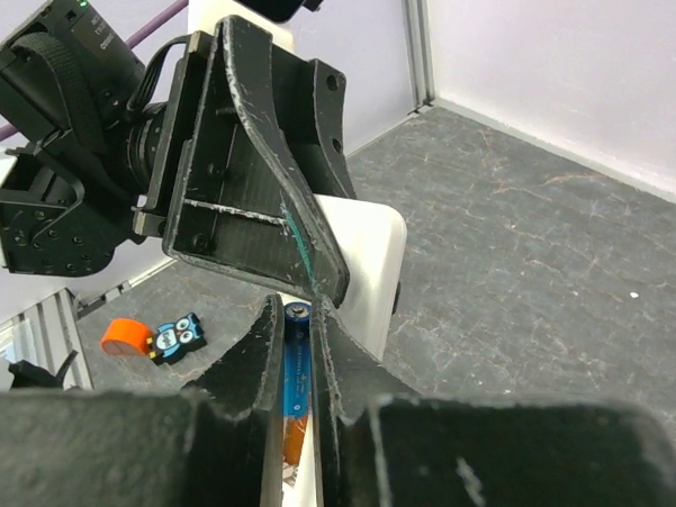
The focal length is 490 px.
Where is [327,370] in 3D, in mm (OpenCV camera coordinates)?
(-2, 21, 89)

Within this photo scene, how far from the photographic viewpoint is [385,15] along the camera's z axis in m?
0.82

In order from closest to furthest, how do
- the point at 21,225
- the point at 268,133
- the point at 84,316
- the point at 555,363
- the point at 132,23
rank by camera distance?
the point at 268,133
the point at 21,225
the point at 555,363
the point at 132,23
the point at 84,316

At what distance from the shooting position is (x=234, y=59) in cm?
18.3

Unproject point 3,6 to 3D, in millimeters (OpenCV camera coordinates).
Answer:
(-381, -282, 522)

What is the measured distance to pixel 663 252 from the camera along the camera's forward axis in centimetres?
56.2

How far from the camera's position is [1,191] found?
0.27 m

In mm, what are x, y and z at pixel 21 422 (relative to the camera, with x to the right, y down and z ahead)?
(-22, 12, 32)

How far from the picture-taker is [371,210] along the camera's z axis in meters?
0.16

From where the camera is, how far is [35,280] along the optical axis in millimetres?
712

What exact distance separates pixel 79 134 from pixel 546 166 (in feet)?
2.07

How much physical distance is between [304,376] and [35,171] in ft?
0.81

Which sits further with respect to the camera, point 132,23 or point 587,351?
point 132,23

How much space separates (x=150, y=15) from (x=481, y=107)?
0.54 meters

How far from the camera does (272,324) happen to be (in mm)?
116

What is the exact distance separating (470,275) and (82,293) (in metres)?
0.58

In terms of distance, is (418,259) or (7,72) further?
(418,259)

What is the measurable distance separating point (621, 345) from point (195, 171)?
470mm

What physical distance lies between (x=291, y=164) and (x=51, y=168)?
162mm

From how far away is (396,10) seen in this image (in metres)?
0.82

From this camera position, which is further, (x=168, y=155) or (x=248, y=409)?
(x=168, y=155)

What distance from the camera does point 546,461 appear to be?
0.03 meters

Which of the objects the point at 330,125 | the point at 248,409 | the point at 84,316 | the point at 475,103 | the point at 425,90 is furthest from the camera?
the point at 425,90
